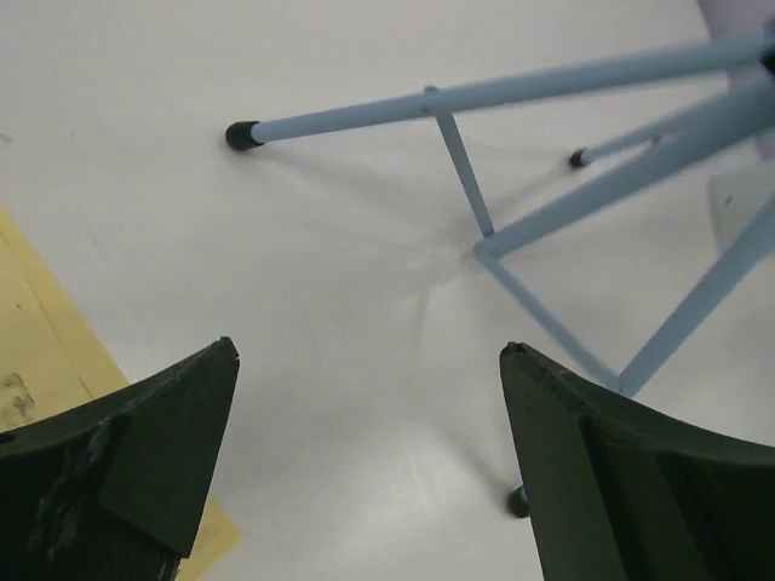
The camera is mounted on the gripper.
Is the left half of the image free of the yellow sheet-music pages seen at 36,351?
no

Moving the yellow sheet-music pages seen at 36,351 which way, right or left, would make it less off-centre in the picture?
right

